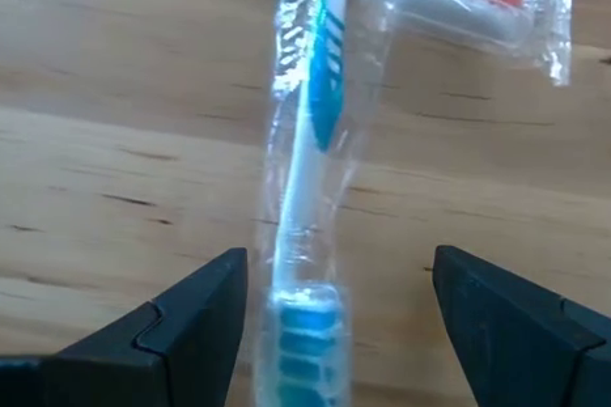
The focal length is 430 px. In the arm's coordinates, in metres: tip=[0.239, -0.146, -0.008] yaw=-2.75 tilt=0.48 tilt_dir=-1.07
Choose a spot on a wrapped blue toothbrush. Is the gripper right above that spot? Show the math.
Wrapped blue toothbrush: pixel (306, 176)
Spot straight below the gripper: (348, 259)
Error right in the image ≈ -0.011 m
Error up in the image ≈ 0.022 m
Image right, in the arm's axes = (cos(yaw), sin(yaw)) = (cos(-2.75), sin(-2.75)) = (-0.924, -0.382)
Image up, in the arm's axes = (-sin(yaw), cos(yaw)) = (0.382, -0.924)
Move = error right · image right + error up · image up = -0.011 · (-0.924, -0.382) + 0.022 · (0.382, -0.924) = (0.019, -0.016) m
Goal = tip + move = (0.239, -0.146) + (0.019, -0.016) = (0.258, -0.162) m
Distance to move = √(0.019² + (-0.016)²) = 0.025 m
Lined up (within 0.02 m)? 0.025 ≥ 0.02, so no
